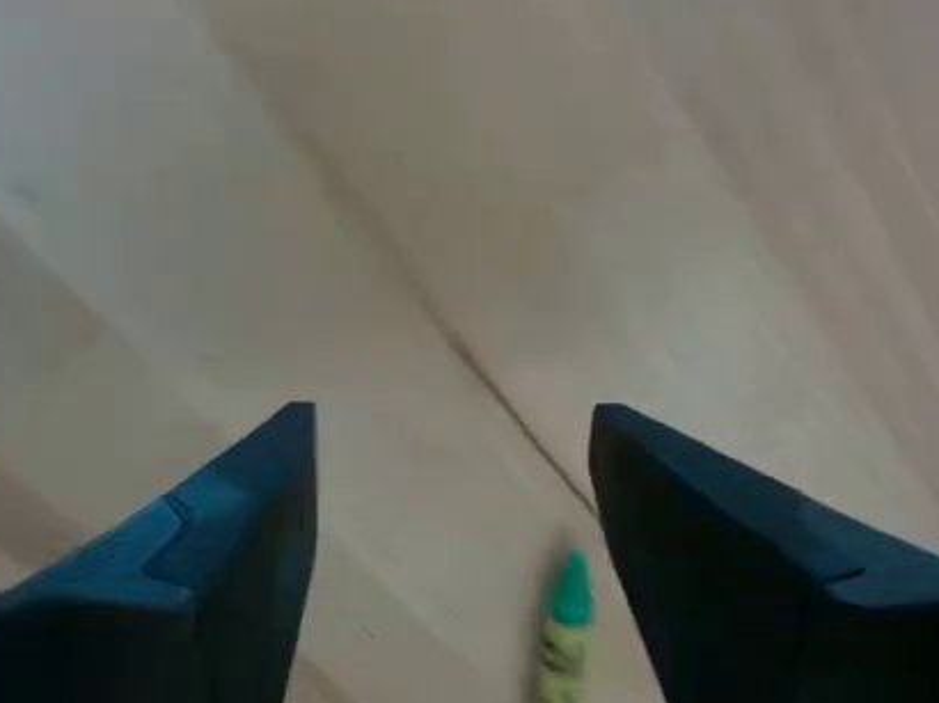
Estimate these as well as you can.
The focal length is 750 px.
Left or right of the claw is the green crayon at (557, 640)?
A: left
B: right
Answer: B
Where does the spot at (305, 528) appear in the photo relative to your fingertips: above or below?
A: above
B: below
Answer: B
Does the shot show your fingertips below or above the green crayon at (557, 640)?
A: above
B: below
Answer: A
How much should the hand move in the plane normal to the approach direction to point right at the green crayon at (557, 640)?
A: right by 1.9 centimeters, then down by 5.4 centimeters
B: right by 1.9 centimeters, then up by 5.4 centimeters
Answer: A
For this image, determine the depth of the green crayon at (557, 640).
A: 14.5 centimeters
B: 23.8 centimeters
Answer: A
